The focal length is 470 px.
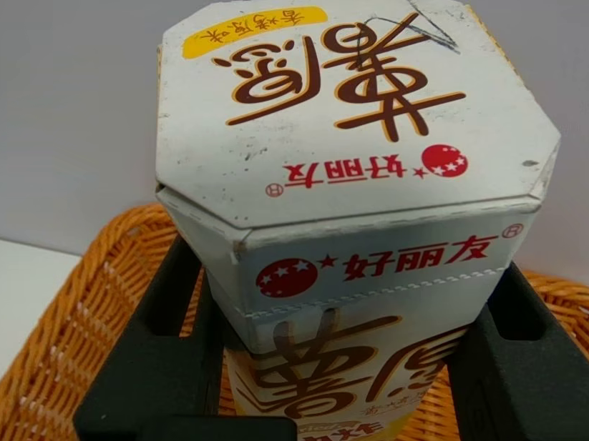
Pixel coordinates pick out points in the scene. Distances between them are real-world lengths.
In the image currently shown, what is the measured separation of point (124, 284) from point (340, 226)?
23.9 cm

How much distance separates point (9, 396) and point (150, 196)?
133mm

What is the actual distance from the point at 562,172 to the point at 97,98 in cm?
22.9

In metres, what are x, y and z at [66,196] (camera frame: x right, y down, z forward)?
(-0.156, -0.016, 0.313)

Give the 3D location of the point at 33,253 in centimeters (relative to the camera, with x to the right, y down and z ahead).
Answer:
(-21.1, 2.7, 37.0)

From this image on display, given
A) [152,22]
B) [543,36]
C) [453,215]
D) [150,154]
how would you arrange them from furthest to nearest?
[150,154]
[152,22]
[543,36]
[453,215]

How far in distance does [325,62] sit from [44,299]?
0.334 metres

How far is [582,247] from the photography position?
0.793 feet

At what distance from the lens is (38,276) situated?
0.354 metres

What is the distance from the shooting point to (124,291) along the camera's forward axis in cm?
27.3

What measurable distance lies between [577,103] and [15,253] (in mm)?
393

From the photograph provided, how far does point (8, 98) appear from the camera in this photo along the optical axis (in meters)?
0.254

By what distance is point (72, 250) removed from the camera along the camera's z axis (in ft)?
1.197

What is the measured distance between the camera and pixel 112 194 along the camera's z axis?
0.300 metres

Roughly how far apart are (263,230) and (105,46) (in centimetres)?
19.4

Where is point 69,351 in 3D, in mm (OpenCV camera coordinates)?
(-115, 67, 235)

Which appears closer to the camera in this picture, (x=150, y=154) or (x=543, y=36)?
(x=543, y=36)

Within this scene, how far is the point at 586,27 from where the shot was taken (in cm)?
16.2

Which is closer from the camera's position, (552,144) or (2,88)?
(552,144)

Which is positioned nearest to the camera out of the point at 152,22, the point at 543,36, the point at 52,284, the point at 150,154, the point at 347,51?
the point at 347,51

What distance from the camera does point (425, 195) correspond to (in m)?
0.063

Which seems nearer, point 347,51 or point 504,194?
point 504,194

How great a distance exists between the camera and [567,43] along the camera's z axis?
16.8cm
